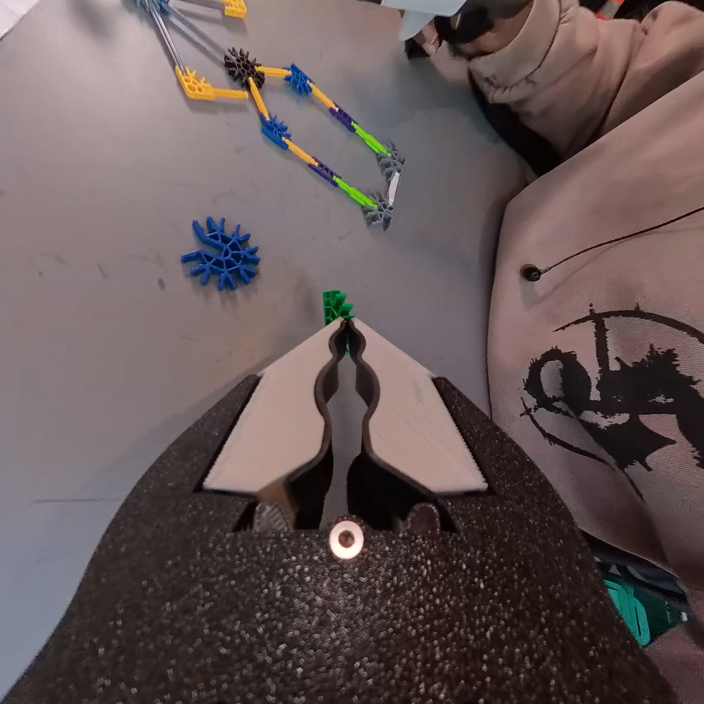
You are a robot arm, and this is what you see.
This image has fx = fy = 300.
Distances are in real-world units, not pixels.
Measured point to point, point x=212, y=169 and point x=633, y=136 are 0.33 metres apart.
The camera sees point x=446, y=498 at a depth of 0.06 metres.
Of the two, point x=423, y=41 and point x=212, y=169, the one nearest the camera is point x=212, y=169.
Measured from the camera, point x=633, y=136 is 0.25 metres away.
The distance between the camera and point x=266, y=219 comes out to 0.17 metres.
